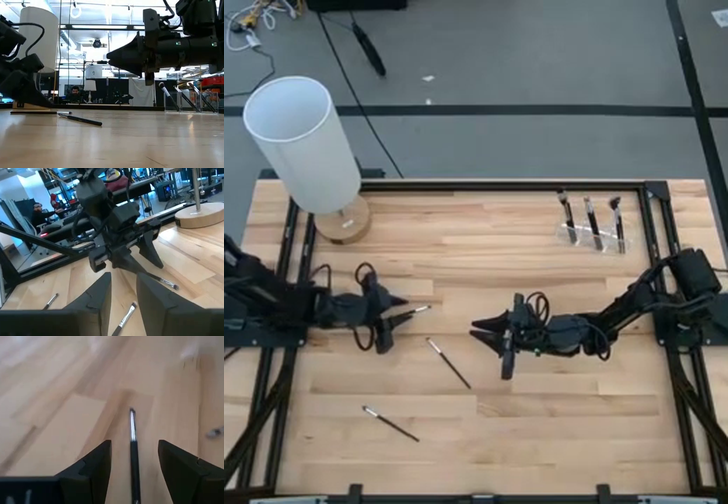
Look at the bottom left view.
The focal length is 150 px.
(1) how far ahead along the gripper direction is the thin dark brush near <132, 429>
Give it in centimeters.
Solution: 3.2
